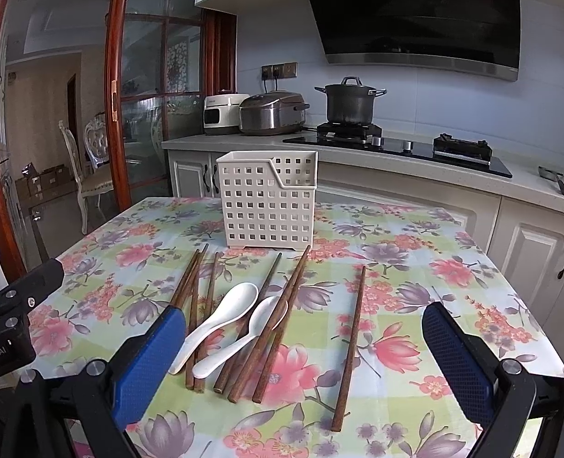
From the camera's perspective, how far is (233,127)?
4.642 feet

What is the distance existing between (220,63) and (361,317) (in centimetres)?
188.4

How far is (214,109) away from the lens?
138.4cm

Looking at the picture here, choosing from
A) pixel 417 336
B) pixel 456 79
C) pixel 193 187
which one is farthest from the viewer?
pixel 193 187

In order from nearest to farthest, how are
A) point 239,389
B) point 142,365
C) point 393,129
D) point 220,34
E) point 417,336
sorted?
point 142,365, point 239,389, point 417,336, point 393,129, point 220,34

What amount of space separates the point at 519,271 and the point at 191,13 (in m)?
2.145

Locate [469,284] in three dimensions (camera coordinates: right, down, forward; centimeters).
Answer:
(27.5, 8.2, 34.5)

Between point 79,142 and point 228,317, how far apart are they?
538.1 cm

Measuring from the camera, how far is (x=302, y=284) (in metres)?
0.372

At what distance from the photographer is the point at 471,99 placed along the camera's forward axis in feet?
3.118

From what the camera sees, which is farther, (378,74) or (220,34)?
(220,34)

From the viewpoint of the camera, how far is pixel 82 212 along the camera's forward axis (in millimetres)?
2223

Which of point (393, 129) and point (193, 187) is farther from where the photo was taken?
point (193, 187)

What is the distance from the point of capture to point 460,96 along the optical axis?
0.978 metres

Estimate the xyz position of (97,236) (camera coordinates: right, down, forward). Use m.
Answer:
(-0.405, 0.016, 0.523)

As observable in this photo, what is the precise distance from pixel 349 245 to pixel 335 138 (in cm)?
70.0

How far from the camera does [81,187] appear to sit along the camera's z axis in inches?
85.20

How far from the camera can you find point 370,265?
0.410m

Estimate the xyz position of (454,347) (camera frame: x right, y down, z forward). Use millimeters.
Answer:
(58, 41, 77)

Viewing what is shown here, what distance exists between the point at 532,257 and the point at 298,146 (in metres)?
0.825

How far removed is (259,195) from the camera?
0.422 meters

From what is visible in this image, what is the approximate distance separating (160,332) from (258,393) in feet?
0.541

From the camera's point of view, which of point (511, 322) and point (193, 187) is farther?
point (193, 187)
